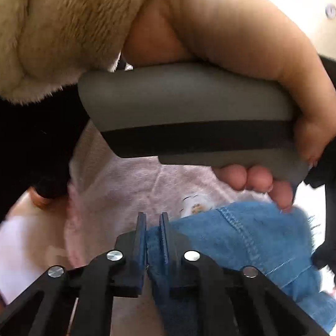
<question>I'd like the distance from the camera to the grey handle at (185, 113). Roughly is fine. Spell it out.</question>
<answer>seven centimetres</answer>
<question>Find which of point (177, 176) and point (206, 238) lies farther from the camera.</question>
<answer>point (177, 176)</answer>
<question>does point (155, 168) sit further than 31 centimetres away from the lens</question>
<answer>no</answer>
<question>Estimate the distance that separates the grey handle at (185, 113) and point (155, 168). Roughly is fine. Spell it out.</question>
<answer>eleven centimetres</answer>
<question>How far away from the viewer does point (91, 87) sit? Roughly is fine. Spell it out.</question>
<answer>six centimetres</answer>
